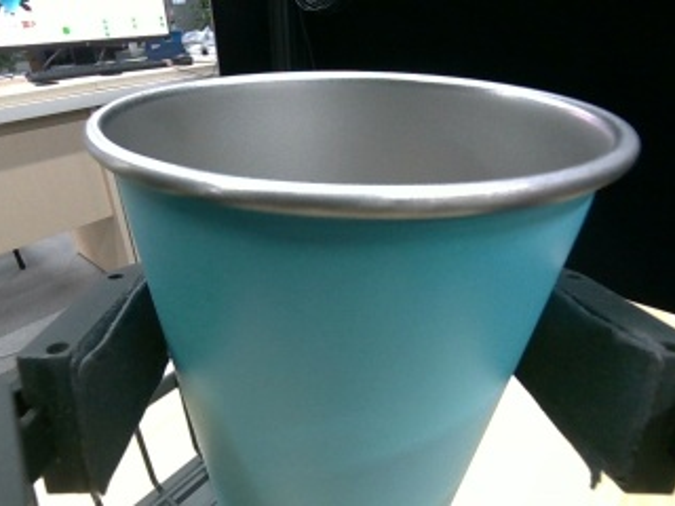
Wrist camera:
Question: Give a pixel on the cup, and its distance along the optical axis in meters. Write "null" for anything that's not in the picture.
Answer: [349, 306], 0.052 m

